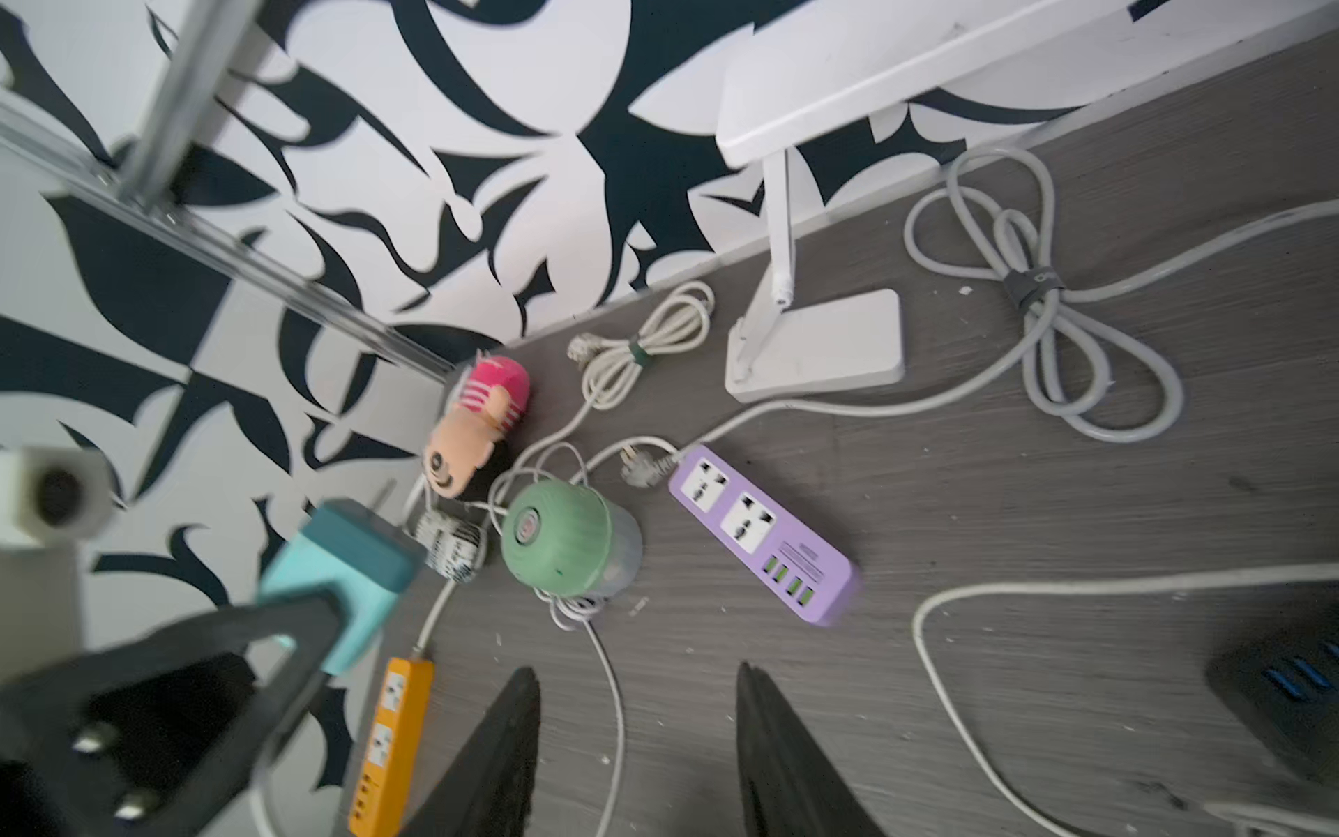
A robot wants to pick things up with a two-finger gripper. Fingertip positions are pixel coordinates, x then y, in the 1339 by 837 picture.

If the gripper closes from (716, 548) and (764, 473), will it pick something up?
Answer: Yes

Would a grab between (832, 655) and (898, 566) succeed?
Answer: No

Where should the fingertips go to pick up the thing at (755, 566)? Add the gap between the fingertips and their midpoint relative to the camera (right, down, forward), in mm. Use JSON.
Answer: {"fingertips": [[734, 565], [785, 491]], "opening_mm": 69, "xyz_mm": [92, 80, 377]}

